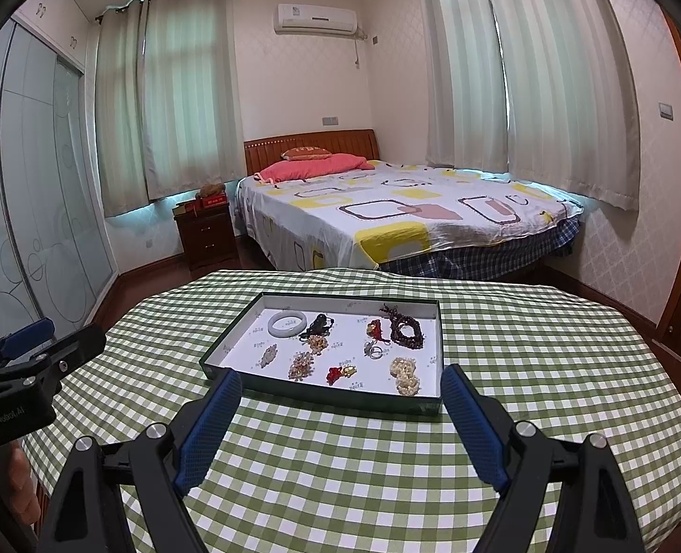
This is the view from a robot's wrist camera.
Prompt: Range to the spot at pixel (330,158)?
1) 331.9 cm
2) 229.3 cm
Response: 2) 229.3 cm

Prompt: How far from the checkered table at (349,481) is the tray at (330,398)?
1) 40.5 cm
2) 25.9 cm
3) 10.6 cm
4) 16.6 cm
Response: 3) 10.6 cm

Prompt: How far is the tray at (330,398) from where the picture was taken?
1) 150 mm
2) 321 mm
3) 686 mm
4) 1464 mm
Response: 2) 321 mm

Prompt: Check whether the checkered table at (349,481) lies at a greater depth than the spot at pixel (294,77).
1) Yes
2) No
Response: 2) No

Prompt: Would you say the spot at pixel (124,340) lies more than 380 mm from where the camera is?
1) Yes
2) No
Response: 1) Yes

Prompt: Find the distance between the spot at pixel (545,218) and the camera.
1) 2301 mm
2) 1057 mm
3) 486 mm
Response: 2) 1057 mm

